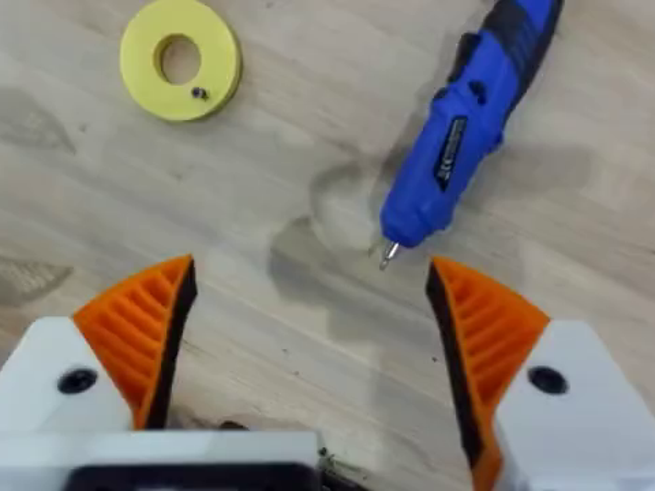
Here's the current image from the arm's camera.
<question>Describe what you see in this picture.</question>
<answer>A pale wooden surface is seen from above, with a blue handheld power tool and a yellow item lying on it. Two orange and white gripper fingers reach in from the lower corners. Some dark items are partly visible near the bottom edge.</answer>
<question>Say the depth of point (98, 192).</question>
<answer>0.397 meters</answer>
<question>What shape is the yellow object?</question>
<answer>It is a round ring with a hole in the middle.</answer>
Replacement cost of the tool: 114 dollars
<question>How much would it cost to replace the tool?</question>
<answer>It would cost 114 dollars.</answer>
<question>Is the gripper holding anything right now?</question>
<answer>No, there is nothing between its fingers.</answer>
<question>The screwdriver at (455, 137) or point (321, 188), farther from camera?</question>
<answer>Point (321, 188)</answer>
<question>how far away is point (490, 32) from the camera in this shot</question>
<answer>0.336 meters</answer>
